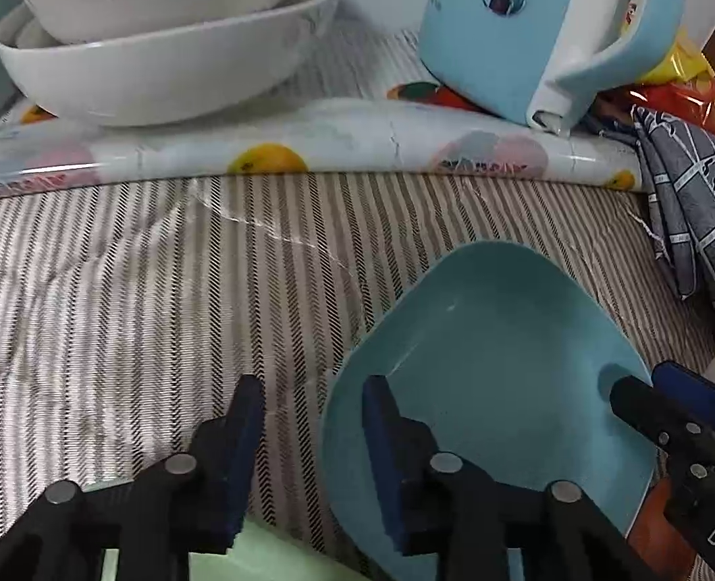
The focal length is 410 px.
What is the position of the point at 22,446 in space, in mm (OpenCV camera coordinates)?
(-129, 64, 110)

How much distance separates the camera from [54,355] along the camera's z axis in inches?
5.12

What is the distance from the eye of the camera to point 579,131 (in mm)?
255

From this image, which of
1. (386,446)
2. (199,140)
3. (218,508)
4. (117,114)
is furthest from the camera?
(199,140)

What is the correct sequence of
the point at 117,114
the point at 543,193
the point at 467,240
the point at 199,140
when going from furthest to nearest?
the point at 543,193 → the point at 467,240 → the point at 199,140 → the point at 117,114

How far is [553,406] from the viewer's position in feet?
0.53

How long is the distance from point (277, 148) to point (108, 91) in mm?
82

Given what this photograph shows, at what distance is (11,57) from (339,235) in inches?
6.91

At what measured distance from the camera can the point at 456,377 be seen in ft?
0.52

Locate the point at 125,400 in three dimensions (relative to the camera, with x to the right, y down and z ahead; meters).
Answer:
(-0.087, 0.042, 0.131)

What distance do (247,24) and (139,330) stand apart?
0.13m

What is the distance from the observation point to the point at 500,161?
0.21m

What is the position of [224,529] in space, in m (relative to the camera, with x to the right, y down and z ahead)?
(-0.024, 0.045, 0.063)

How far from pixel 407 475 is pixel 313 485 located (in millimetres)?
71

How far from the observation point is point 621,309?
0.688 ft

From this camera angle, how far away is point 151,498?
63 millimetres

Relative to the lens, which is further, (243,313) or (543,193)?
(543,193)

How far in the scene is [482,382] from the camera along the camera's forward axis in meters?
0.16

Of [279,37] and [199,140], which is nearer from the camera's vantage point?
[279,37]

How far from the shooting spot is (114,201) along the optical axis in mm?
167

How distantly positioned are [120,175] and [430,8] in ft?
0.77

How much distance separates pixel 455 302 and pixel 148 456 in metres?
0.14
